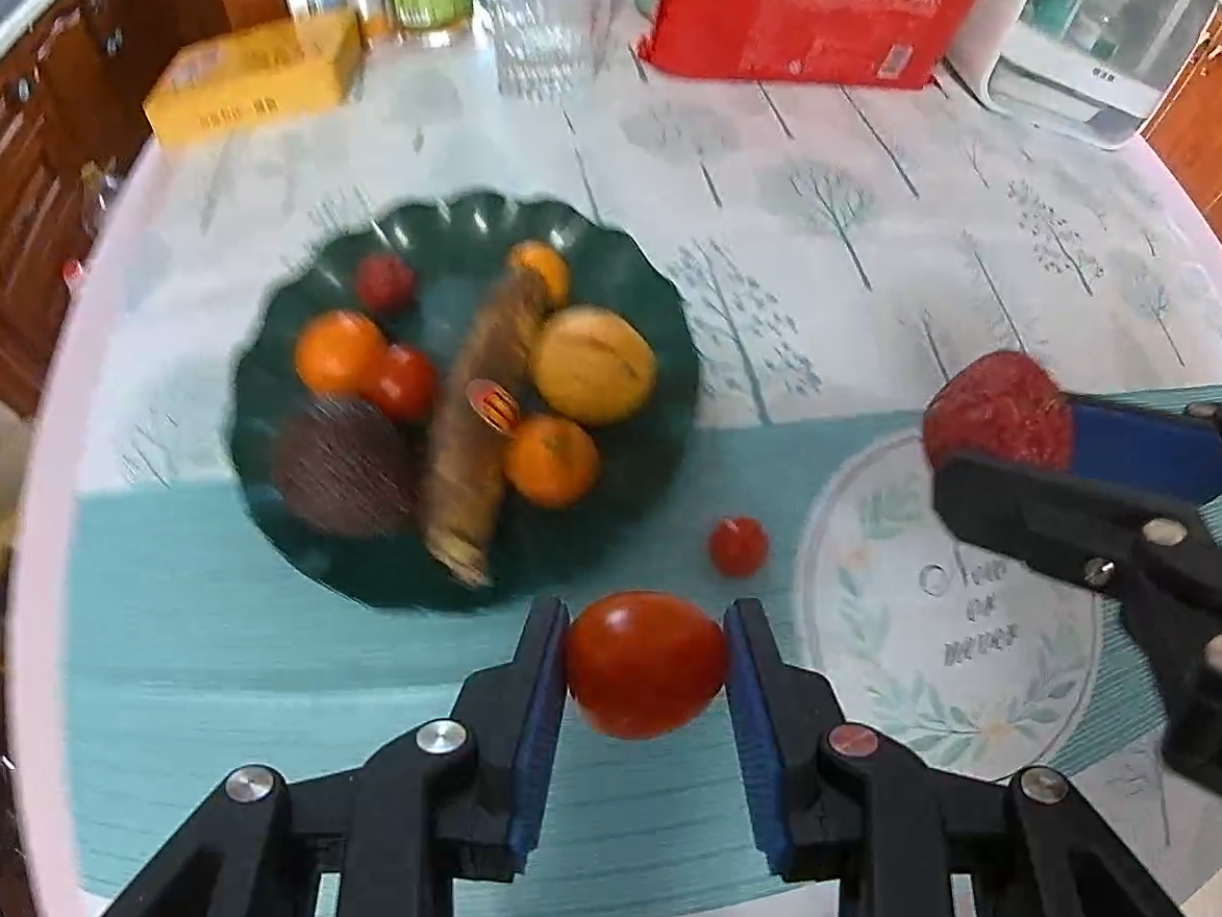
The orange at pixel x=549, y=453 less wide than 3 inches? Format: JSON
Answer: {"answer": true}
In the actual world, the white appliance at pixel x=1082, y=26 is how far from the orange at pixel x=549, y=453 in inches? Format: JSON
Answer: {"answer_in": 25.4}
